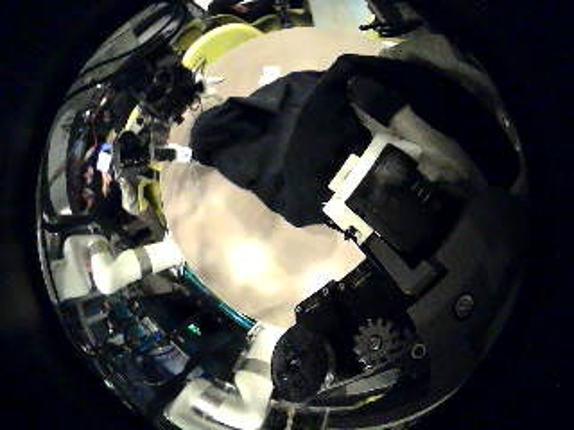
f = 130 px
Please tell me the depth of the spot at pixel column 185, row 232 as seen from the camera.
31.2 cm or so.
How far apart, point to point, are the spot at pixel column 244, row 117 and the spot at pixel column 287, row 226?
About 22.0 cm.
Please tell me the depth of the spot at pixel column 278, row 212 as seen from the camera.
It's roughly 23.2 cm from the lens.
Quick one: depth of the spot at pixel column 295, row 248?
Maybe 24.1 cm.
